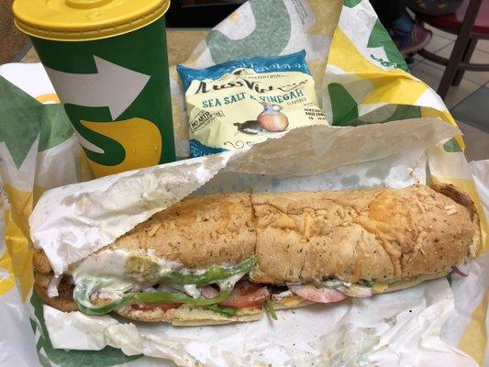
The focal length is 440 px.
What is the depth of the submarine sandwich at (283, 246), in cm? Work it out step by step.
Endpoints: (33, 274), (480, 235)
Actual size ~ 29.2 cm
Size in pixels = sqrt((480 - 33)**2 + (274 - 235)**2) = 449 px
Depth = focal length * actual size / size in pixels = 440 * 29.2 / 449 = 28.6 cm
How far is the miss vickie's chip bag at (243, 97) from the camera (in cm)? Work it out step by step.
Endpoints: (187, 111), (316, 91)
Actual size ~ 10.6 cm
Size in pixels = sqrt((316 - 187)**2 + (111 - 91)**2) = 131 px
Depth = focal length * actual size / size in pixels = 440 * 10.6 / 131 = 35.6 cm
